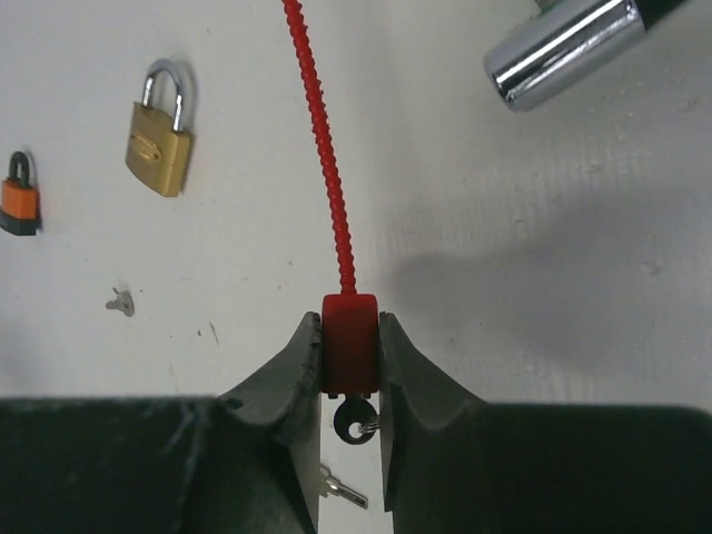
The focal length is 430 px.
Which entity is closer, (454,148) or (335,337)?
(335,337)

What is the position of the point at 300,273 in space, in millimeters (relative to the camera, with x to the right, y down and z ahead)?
(-29, 1, 220)

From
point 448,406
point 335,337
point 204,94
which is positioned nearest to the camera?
point 448,406

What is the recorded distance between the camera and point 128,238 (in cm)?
31.3

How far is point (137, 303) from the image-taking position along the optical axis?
1.057ft

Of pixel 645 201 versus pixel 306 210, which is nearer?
pixel 645 201

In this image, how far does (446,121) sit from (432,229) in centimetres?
4.1

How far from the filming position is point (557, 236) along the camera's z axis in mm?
148

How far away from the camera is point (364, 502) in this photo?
0.222 meters

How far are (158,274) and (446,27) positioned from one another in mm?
240

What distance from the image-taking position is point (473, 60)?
0.153 m

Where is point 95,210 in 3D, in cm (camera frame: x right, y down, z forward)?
(-20.5, -4.6, 33.6)

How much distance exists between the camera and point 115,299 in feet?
1.122

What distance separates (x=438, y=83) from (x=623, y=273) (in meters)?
0.093

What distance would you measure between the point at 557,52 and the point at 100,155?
0.314 metres

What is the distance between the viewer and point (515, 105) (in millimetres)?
134

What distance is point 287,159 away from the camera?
0.212m

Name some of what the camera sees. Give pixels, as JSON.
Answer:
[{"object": "red cable lock", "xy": [349, 345]}]
